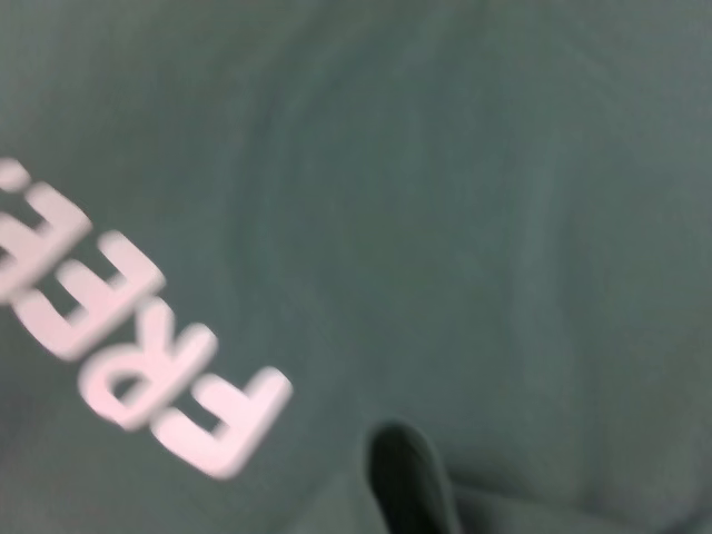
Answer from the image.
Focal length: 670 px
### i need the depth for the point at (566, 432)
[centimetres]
27.1

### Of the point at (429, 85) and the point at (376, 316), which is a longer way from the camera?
point at (429, 85)

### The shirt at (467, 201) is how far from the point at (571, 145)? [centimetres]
6.3

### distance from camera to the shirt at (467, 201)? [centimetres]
31.9

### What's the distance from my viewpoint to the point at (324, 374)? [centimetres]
27.6

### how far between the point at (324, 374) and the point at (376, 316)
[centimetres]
3.4

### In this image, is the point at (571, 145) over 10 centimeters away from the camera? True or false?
True

